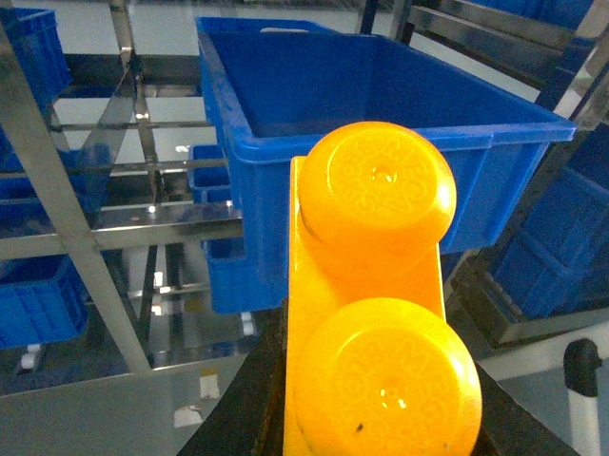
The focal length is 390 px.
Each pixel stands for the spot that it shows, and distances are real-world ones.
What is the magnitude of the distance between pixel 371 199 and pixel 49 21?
120.0 centimetres

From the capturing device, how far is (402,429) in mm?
58

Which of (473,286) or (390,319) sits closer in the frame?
(390,319)

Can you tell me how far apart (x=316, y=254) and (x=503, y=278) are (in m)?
1.005

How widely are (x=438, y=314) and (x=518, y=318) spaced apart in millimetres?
945

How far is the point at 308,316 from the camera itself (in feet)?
0.230

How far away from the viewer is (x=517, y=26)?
0.754 metres

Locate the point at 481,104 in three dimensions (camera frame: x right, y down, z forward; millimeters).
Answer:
(220, -171, 492)

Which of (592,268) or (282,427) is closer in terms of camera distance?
(282,427)

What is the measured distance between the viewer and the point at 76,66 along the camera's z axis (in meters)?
1.031

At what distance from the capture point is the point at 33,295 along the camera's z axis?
2.439 ft

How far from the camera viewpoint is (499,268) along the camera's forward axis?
96.5 centimetres

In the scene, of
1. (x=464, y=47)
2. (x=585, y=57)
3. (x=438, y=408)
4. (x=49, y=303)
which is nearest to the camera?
(x=438, y=408)

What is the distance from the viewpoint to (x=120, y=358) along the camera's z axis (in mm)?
807

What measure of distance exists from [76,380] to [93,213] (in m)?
0.447

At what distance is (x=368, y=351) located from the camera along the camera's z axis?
0.200ft

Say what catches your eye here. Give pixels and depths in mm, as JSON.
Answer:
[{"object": "yellow two-stud brick", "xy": [376, 314], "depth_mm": 62}]

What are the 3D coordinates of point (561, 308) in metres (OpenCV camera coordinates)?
(0.577, 0.168, 0.873)
